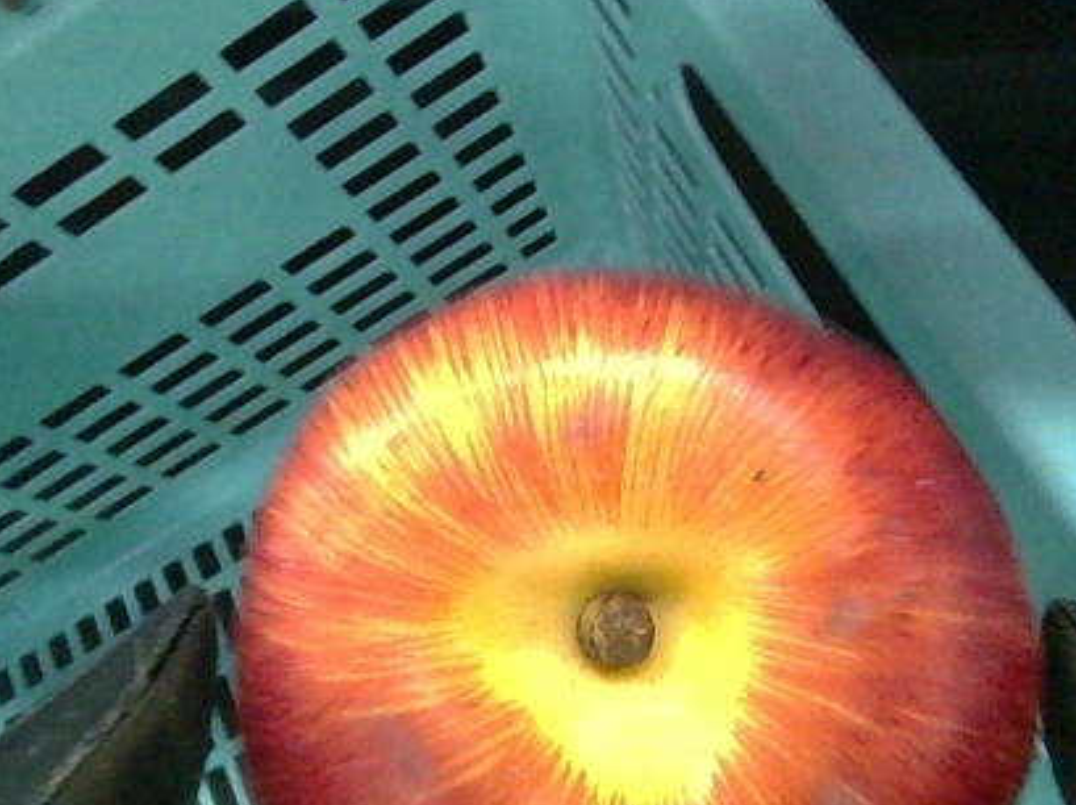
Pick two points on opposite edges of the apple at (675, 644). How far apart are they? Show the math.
True size ≈ 6.7 cm
Opposite edges: (238, 644), (1037, 644)
Size in pixels = 1037 − 238 = 799 px
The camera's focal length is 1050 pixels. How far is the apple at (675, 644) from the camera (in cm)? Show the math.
Distance from the camera = focal length × true size ÷ size in pixels = 1050 × 6.7 ÷ 799 = 8.8 cm
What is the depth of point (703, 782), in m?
0.080
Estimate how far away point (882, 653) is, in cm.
8.1
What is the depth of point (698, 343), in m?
0.085
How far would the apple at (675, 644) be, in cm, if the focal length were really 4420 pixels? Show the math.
Distance from the camera = focal length × true size ÷ size in pixels = 4420 × 6.7 ÷ 799 = 37.1 cm
